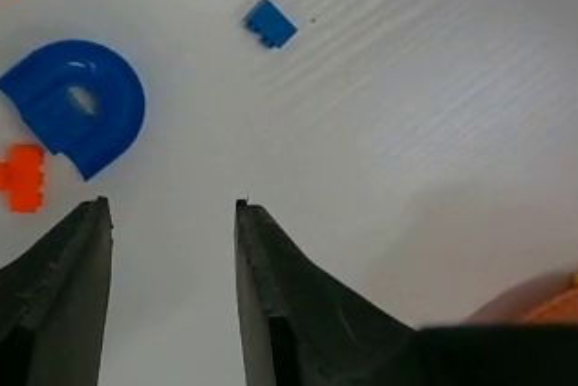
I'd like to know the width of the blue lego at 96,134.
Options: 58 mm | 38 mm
38 mm
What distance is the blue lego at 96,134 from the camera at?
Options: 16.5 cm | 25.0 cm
25.0 cm
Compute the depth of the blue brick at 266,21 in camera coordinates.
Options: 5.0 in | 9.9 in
9.9 in
